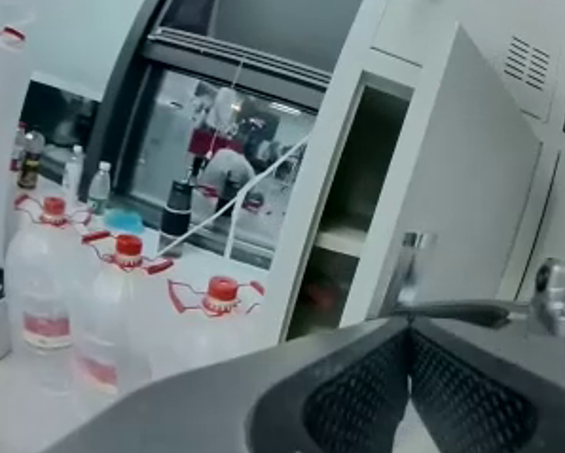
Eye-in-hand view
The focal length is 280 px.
Input: Nearer to camera: the surface at (522, 232), or the surface at (471, 342)?
Output: The surface at (471, 342)
Input: I need to know which is nearer the camera, the surface at (239, 135) or the surface at (562, 273).
Output: The surface at (562, 273)
Input: Does the surface at (512, 42) fall at a range of less than 10cm from the camera? Write 1 for yes and 0 for no.
Output: 0
